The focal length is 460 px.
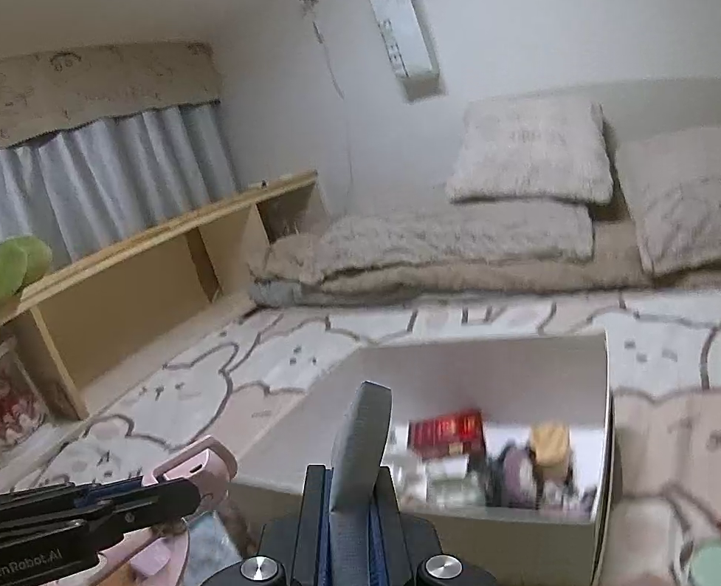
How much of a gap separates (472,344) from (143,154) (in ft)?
4.00

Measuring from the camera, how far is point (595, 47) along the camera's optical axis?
981mm

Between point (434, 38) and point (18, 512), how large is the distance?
4.521 feet

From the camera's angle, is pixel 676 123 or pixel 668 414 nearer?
pixel 668 414

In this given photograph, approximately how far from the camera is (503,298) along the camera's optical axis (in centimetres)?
87.4

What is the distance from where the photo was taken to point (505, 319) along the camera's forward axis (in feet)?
2.58

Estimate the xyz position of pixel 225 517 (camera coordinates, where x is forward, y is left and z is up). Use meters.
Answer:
(0.385, 0.130, -0.212)

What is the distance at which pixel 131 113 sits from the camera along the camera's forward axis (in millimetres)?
1222

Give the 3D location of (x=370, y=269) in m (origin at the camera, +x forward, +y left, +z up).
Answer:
(1.027, -0.022, 0.053)

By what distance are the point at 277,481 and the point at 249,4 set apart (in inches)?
58.95

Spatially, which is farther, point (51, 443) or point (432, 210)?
point (432, 210)

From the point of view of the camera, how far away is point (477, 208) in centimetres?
101.5

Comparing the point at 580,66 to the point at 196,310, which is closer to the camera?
the point at 580,66

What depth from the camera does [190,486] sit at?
0.19m

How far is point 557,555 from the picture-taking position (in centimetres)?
22.1

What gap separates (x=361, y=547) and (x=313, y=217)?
152.9cm

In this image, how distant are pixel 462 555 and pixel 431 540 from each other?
21.3 cm

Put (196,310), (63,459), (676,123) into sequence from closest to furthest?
(63,459) < (676,123) < (196,310)

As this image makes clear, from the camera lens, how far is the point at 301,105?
144.3 cm

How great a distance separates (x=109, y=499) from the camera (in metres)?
0.16

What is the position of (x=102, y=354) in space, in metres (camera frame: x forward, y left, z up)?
(1.048, 0.674, -0.140)

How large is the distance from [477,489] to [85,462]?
634 mm

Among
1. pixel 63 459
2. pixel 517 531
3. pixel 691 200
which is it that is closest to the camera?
pixel 517 531
